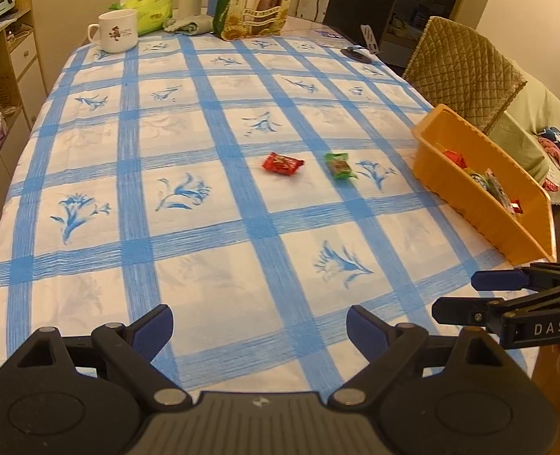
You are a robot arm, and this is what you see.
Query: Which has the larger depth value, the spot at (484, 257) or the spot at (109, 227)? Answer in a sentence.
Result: That would be the spot at (484, 257).
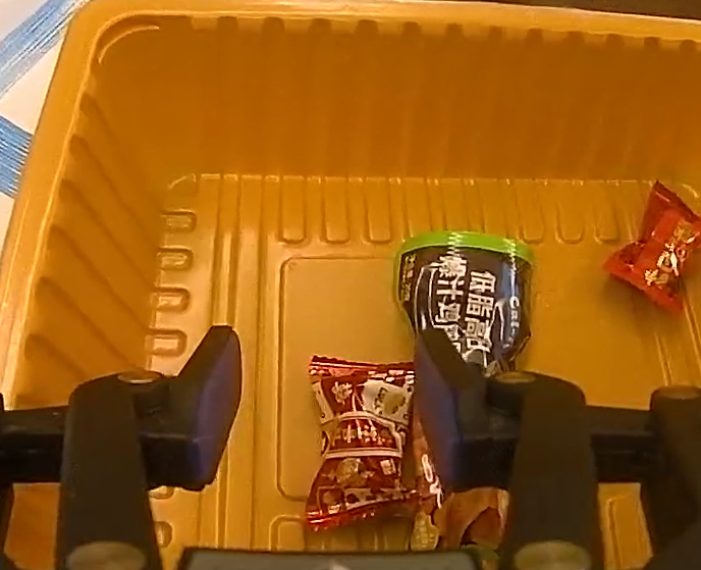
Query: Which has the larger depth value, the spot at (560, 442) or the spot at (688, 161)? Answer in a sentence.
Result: That would be the spot at (688, 161).
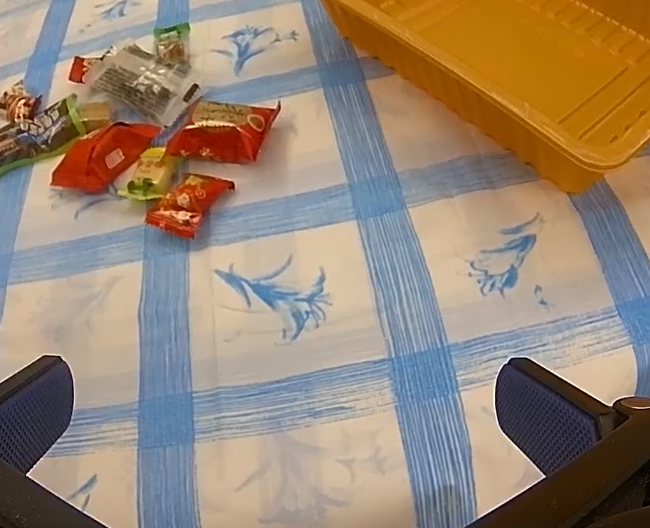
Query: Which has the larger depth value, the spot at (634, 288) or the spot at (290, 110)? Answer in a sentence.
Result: That would be the spot at (290, 110).
